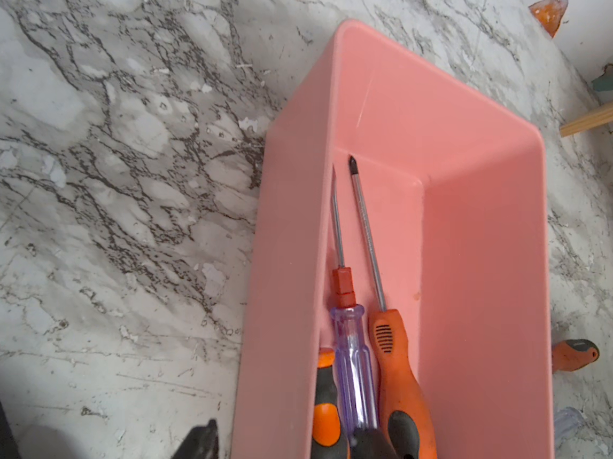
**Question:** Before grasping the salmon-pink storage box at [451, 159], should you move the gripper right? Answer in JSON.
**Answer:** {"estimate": true}

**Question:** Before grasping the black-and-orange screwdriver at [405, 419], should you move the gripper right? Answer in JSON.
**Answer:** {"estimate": true}

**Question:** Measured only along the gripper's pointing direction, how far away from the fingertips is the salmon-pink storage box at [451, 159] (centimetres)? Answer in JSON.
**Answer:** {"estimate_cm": 17.0}

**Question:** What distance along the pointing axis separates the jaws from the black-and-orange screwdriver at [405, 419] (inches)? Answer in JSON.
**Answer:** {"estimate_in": 3.1}

